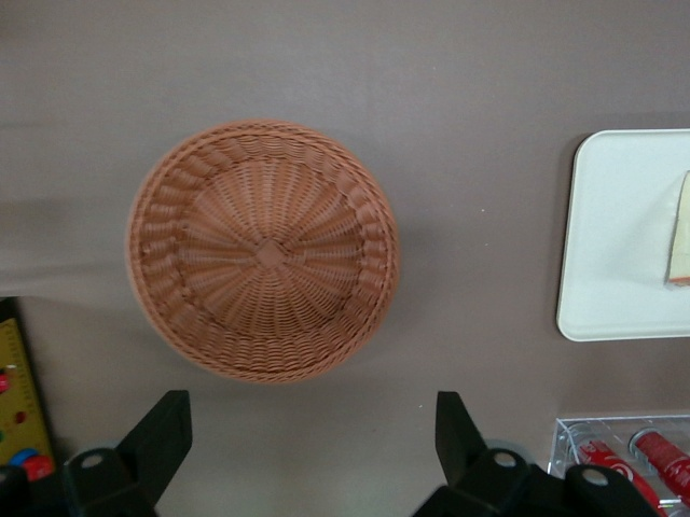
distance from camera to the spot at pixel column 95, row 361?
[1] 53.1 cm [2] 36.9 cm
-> 1
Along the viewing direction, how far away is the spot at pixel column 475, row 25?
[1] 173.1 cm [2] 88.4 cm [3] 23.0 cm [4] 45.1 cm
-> 4
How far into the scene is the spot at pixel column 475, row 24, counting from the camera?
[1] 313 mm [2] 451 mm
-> 2
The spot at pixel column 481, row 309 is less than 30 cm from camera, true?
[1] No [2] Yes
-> 1
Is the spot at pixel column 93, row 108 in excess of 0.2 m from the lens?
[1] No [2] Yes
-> 2
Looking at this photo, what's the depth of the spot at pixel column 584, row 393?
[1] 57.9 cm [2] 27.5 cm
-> 1
